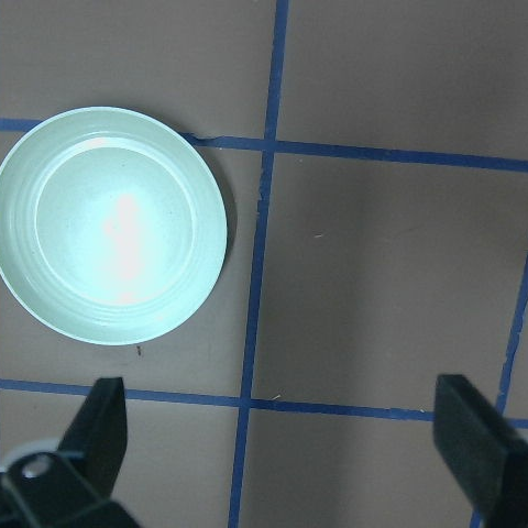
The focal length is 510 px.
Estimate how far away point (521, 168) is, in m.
0.436
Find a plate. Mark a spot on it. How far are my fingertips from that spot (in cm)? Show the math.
Where the fingertips would meet: pixel (279, 387), depth ≈ 15.9 cm
Plate: pixel (107, 213), depth ≈ 44.2 cm
Ahead = object depth - fingertip depth = 44.2 - 15.9 = 28.3 cm
Right of the fingertips ≈ -12.7 cm
Down from the fingertips ≈ -8.0 cm
Distance = √(ahead² + right² + down²) = √(28.3² + (-12.7)² + (-8.0)²) = 32.0 cm
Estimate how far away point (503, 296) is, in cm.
46.0
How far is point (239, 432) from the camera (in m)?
0.492
